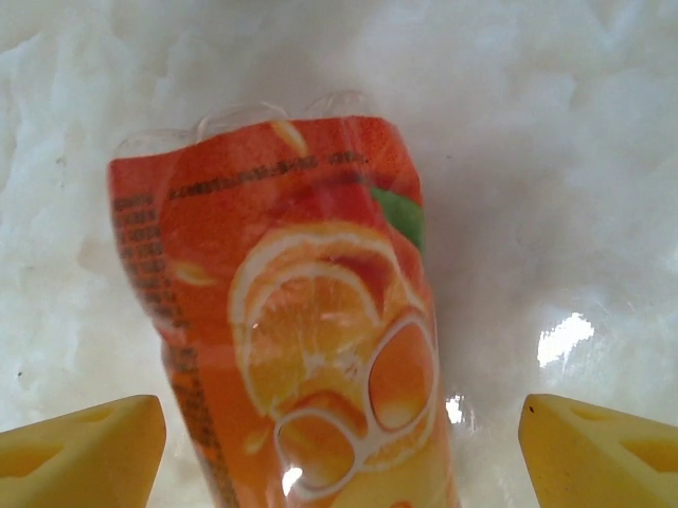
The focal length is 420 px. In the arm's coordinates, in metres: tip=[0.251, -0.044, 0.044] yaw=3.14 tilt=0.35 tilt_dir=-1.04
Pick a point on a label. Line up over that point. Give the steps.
Label: pixel (269, 237)
Where the gripper would land: (342, 415)
Error right in the image ~ -0.008 m
Error up in the image ~ 0.042 m
Image right, in the arm's axes = (cos(yaw), sin(yaw)) = (cos(3.14), sin(3.14)) = (-1.000, 0.002)
Image up, in the arm's axes = (-sin(yaw), cos(yaw)) = (-0.002, -1.000)
Move = error right * image right + error up * image up = -0.008 * (-1.000, 0.002) + 0.042 * (-0.002, -1.000) = (0.008, -0.042) m
Target = tip + move = (0.251, -0.044) + (0.008, -0.042) = (0.259, -0.086) m
Distance to move = sqrt(0.008**2 + (-0.042)**2) = 0.043 m
Lined up already (within 0.02 m)? 0.043 >= 0.02, so no
